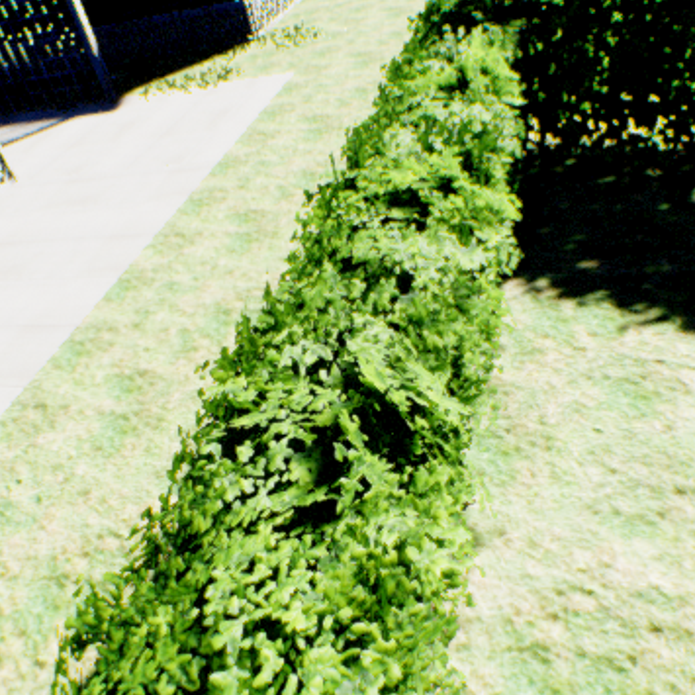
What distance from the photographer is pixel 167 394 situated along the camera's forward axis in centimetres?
709

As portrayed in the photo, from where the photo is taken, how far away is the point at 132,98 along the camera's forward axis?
1761cm

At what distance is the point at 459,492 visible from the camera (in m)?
2.71

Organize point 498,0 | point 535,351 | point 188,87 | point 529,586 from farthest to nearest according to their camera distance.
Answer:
point 188,87, point 498,0, point 535,351, point 529,586

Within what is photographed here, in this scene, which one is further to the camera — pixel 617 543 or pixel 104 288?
pixel 104 288

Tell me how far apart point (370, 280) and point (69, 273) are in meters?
7.44

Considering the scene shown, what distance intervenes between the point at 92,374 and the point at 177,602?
5.85 metres

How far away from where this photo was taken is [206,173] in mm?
12268

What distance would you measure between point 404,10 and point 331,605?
19778mm

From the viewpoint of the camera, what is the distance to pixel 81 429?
6870 mm

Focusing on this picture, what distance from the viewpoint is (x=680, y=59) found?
310 inches

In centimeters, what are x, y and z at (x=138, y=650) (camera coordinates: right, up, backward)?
(-86, -125, -240)

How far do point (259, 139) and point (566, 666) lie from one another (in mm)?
11525

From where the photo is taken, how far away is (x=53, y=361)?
26.6ft

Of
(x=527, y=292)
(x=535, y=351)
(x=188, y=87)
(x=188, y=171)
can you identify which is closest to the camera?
(x=535, y=351)

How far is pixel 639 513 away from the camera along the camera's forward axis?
478cm

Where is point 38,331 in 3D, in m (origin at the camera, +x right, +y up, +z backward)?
(-4.35, 0.17, -8.77)

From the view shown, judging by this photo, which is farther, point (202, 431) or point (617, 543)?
point (617, 543)

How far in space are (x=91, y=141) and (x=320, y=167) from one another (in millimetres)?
6973

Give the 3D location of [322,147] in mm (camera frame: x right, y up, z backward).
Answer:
(-491, 3568, -12139)

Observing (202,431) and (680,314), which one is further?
(680,314)

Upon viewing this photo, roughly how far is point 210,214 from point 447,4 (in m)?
4.62

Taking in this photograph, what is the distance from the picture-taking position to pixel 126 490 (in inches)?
236
